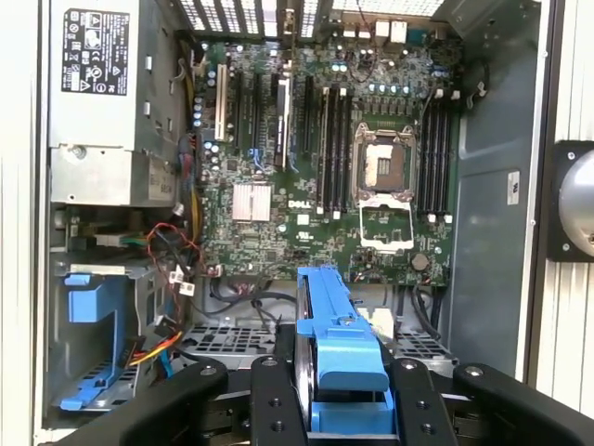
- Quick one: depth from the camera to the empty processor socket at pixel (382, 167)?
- Its depth is about 450 millimeters.
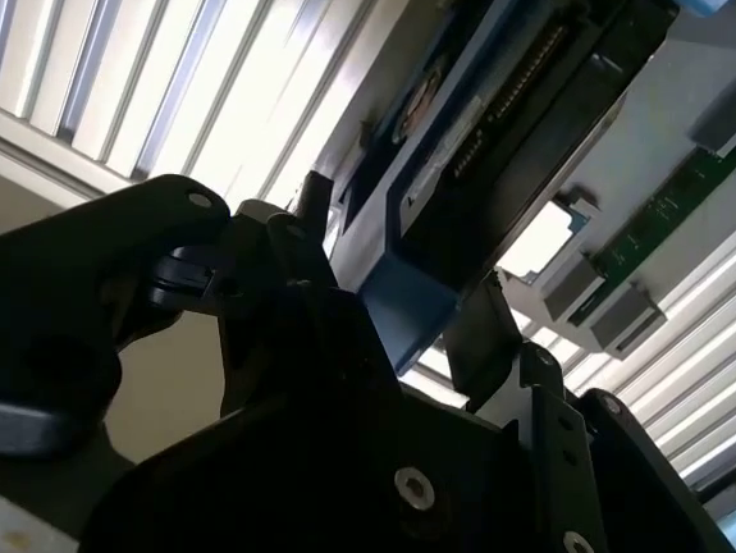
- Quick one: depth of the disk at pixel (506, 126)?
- Its depth is about 98 millimeters.
